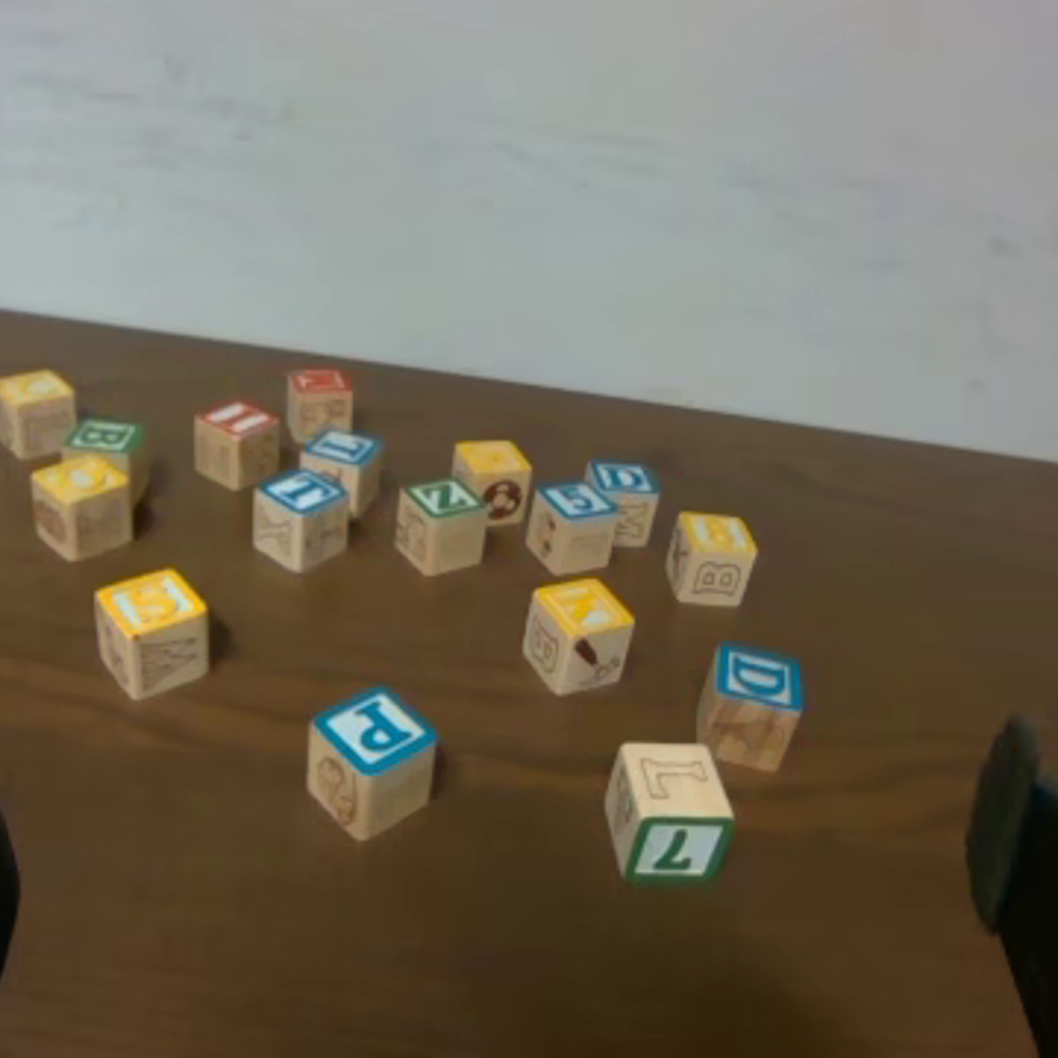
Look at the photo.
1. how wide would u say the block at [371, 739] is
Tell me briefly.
Roughly 42 millimeters.
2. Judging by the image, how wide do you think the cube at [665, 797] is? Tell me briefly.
40 millimeters
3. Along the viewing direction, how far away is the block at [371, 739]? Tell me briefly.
296 millimeters or so.
